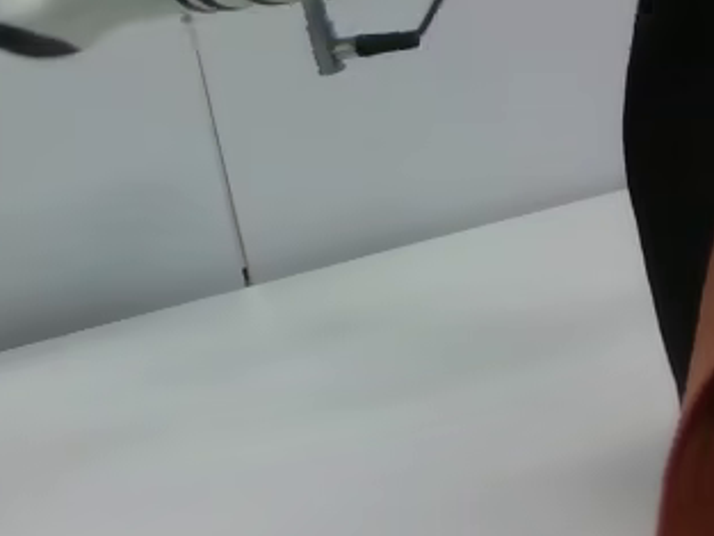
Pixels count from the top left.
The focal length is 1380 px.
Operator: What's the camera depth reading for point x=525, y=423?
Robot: Roughly 57.7 cm.
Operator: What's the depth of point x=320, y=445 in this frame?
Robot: Maybe 59.2 cm.
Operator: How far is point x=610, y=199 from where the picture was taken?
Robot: Point x=610, y=199 sits about 88.9 cm away.
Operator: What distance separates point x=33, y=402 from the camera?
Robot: It's roughly 71.9 cm from the lens.
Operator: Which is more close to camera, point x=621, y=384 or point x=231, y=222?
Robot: The closer one is point x=621, y=384.
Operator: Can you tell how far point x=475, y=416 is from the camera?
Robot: Point x=475, y=416 sits about 59.1 cm away.
